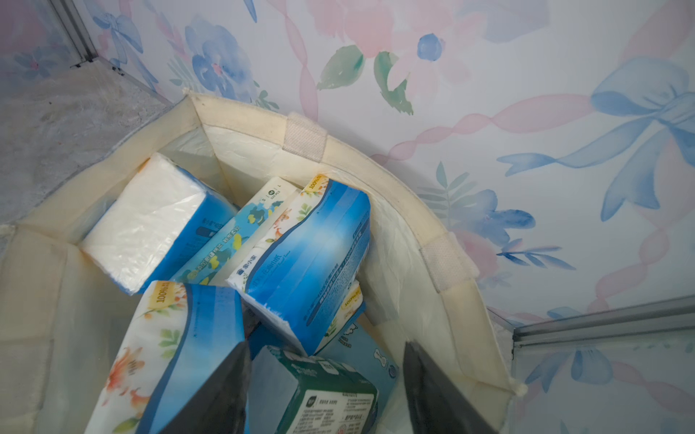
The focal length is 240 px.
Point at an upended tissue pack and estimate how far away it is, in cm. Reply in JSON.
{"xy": [293, 277], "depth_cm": 18.5}
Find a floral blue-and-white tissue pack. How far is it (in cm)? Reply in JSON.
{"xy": [184, 332], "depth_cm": 14.5}
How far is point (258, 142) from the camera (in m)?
0.24
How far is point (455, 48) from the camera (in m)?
0.29
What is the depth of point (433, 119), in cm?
35.0
